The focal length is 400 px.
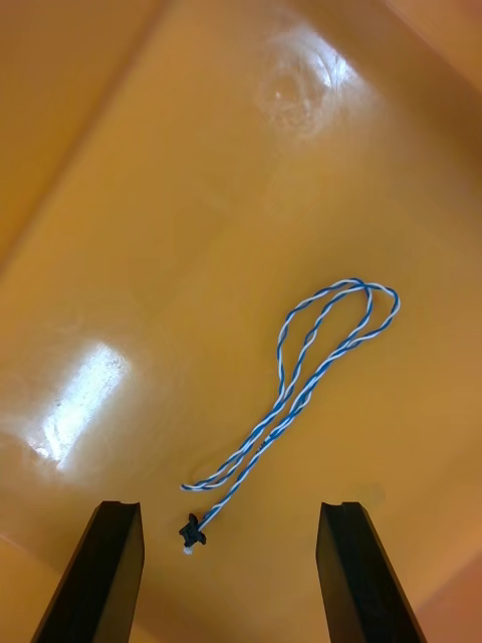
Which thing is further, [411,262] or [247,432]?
[247,432]

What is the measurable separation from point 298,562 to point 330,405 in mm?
89

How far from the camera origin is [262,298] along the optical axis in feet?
0.57

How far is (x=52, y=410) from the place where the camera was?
0.19m

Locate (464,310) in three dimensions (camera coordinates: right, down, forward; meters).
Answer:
(0.101, -0.004, 0.171)

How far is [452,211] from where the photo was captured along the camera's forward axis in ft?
0.53

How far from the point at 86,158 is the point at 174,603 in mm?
230

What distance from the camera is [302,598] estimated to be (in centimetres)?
20.8

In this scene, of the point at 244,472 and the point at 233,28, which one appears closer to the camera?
the point at 233,28

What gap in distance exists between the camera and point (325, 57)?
154 millimetres

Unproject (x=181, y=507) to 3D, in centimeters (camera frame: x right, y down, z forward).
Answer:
(-2.6, 9.5, 20.0)

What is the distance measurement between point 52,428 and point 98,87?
0.16m

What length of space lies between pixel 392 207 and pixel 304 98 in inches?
2.22

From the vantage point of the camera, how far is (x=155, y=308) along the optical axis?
17.9 centimetres

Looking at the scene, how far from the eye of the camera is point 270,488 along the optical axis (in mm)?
195

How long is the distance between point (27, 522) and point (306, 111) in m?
0.24

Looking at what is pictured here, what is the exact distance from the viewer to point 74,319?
18.2 cm

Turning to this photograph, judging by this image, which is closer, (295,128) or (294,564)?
(295,128)

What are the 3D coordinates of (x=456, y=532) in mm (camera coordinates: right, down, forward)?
(112, 106, 195)

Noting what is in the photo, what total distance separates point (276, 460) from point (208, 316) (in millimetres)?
78

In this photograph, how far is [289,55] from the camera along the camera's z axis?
15.5 centimetres
